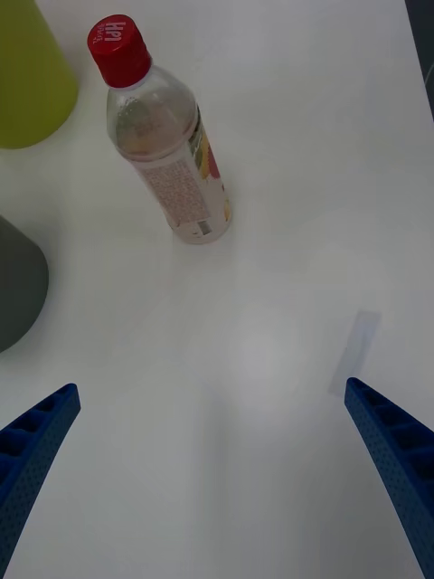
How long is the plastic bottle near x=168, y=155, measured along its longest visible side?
0.199 m
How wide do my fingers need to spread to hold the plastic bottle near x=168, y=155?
0.065 m
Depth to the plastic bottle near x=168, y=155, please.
0.247 m
